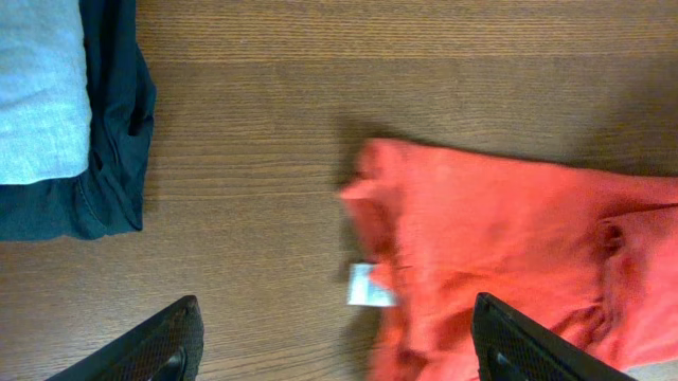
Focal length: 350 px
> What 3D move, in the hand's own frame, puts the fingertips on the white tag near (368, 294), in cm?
Right by 2.5 cm, down by 14.3 cm, forward by 16.2 cm
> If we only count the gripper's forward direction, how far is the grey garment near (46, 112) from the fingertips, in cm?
10.9 cm
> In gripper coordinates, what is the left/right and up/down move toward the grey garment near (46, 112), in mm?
Left by 155 mm, up by 30 mm
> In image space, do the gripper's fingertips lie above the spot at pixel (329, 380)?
Yes
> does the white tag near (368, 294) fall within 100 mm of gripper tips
No
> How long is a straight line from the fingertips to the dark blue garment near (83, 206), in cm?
21.9 cm
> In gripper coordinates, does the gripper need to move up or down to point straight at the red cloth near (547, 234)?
Down
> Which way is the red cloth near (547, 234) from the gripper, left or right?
Right
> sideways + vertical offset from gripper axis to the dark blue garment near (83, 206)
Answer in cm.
Left by 17.2 cm, down by 3.8 cm
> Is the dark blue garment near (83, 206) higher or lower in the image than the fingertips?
Higher
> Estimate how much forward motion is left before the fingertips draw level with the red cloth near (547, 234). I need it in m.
0.204 m
